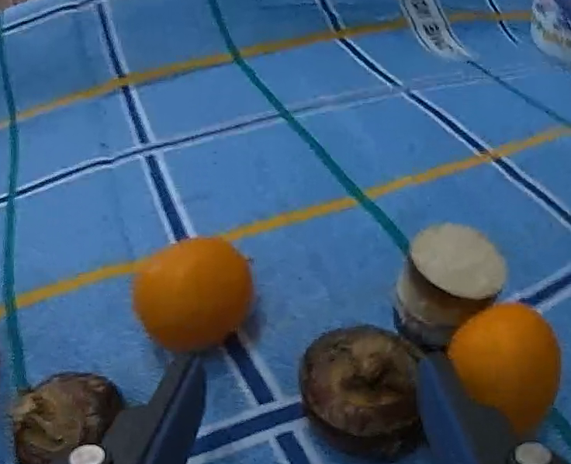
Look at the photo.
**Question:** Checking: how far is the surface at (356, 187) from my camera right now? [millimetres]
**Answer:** about 209 millimetres

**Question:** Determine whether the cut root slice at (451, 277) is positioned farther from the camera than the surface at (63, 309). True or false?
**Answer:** false

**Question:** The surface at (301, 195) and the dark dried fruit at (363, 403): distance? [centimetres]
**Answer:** about 10.8 centimetres

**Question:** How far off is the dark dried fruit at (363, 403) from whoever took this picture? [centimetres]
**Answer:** about 11.8 centimetres

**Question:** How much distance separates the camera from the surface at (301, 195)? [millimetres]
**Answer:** about 207 millimetres

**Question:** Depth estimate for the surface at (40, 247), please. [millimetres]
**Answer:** about 191 millimetres

